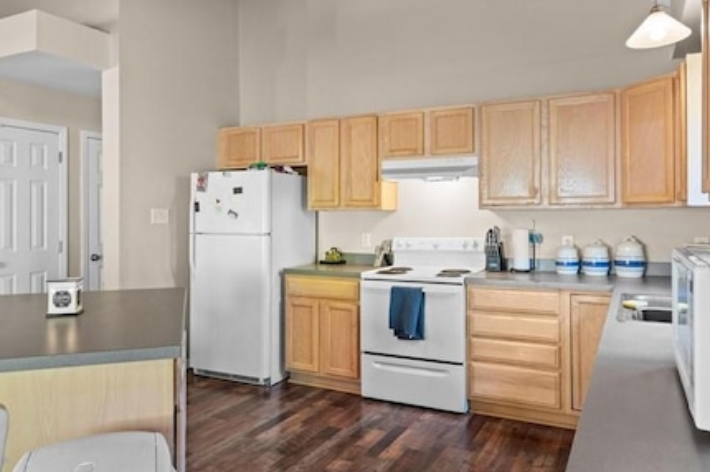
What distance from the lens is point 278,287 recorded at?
167 inches

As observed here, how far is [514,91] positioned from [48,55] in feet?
11.0

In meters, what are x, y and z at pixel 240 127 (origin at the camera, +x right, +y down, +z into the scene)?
(-1.03, -0.99, 4.77)

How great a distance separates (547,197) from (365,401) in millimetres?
1925

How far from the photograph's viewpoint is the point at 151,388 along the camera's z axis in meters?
1.69

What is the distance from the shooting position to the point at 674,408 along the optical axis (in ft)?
3.95

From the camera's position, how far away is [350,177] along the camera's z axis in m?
4.23

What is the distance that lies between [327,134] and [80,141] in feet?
7.97

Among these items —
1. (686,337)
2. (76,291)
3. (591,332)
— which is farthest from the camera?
(591,332)

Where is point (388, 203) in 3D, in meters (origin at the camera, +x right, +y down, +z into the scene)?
(0.28, -0.27, 4.26)

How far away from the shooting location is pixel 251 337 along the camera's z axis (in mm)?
4191

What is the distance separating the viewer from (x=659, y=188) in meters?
3.20

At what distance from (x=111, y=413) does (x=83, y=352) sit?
0.24 m

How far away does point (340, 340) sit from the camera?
13.2 ft

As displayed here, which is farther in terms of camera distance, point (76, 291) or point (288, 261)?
point (288, 261)

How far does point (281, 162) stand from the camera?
451 cm

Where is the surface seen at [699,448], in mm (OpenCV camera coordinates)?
(658, 404, 1006)

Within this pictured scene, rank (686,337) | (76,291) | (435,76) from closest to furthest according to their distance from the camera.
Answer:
(686,337), (76,291), (435,76)

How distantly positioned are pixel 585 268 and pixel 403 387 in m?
1.51

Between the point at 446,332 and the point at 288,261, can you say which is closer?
the point at 446,332

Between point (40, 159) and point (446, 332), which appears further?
point (40, 159)

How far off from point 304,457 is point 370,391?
950 millimetres

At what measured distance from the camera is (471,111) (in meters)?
3.78
